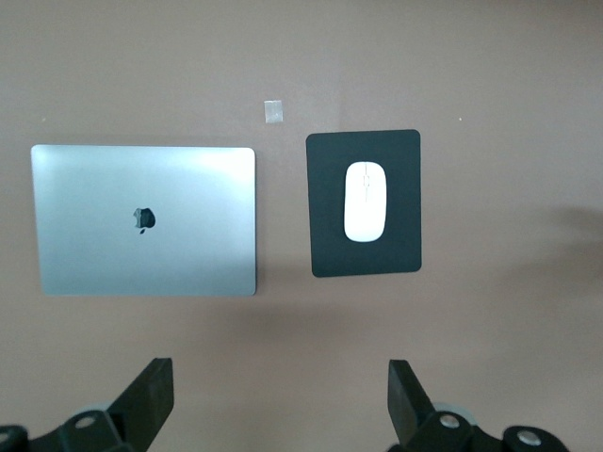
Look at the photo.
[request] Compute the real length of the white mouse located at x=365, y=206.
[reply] 0.11 metres
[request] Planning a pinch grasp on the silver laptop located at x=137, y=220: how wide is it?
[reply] 0.21 metres
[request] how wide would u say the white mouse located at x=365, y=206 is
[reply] 0.06 metres
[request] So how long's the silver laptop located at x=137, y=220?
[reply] 0.31 metres
